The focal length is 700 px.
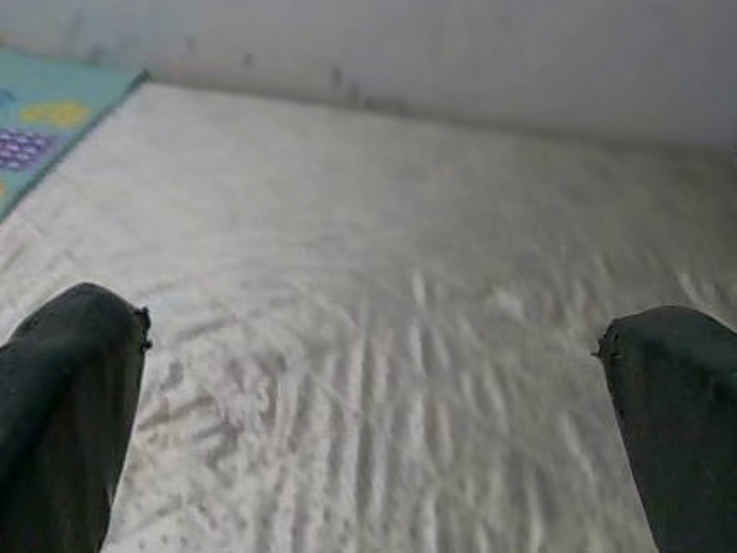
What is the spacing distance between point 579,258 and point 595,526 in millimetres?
477

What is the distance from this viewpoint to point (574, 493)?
0.612 meters

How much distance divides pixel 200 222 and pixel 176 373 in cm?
30.9

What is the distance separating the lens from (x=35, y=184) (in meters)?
0.948

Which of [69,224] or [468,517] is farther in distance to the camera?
[69,224]

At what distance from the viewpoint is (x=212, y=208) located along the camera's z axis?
0.956m

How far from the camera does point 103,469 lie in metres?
0.083

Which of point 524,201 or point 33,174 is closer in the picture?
point 33,174

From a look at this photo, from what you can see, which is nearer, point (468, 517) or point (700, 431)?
point (700, 431)

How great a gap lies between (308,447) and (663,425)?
0.539m

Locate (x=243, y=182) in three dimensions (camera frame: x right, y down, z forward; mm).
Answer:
(-188, -139, 1040)

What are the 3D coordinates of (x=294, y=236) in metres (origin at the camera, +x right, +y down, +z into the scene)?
(-0.098, -0.052, 0.922)

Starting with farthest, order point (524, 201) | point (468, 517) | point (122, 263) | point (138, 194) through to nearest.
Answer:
point (524, 201)
point (138, 194)
point (122, 263)
point (468, 517)

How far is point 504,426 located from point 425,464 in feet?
0.330

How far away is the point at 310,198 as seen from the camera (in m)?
1.025

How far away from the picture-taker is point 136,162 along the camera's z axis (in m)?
1.053

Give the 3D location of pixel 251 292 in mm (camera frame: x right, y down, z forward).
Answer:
(-134, 19, 796)

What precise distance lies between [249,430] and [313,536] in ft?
0.402

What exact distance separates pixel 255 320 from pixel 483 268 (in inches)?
12.82

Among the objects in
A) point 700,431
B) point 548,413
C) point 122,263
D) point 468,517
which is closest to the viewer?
point 700,431

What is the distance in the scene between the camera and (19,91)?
120.2 cm

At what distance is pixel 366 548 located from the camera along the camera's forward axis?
0.526 meters

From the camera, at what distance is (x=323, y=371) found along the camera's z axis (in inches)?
27.38
